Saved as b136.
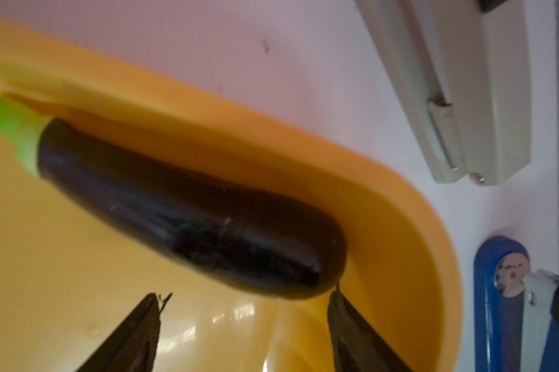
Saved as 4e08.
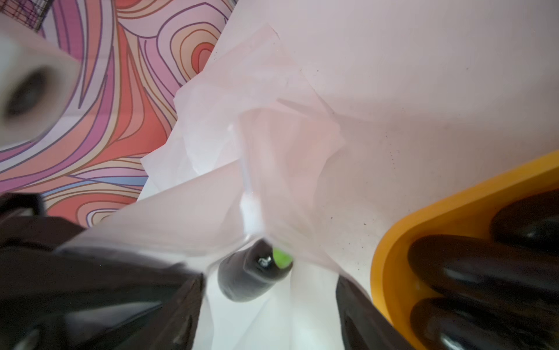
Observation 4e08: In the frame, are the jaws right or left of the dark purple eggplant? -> left
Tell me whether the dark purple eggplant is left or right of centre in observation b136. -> left
